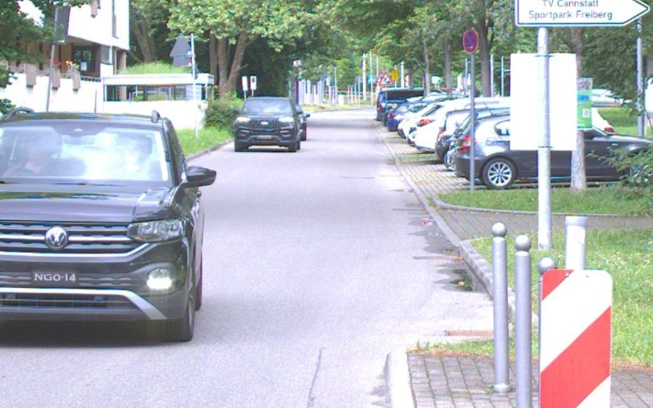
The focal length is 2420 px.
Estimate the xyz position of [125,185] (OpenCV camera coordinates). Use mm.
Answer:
(-1404, -131, 16942)

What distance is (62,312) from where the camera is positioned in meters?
16.1

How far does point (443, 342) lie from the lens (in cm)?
1658

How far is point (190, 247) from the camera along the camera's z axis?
16.6m

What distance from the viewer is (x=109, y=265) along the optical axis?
52.9 feet

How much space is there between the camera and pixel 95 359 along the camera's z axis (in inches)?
607

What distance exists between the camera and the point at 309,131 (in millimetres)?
76422

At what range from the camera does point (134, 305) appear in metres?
16.3

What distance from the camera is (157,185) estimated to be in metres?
17.0

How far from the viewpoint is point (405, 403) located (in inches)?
515

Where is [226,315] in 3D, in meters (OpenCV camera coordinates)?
(-0.78, 0.86, 18.97)

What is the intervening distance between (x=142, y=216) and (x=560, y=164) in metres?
29.2

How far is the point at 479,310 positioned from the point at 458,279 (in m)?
3.57

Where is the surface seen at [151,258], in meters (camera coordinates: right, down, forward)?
(-1.17, 0.36, 16.27)
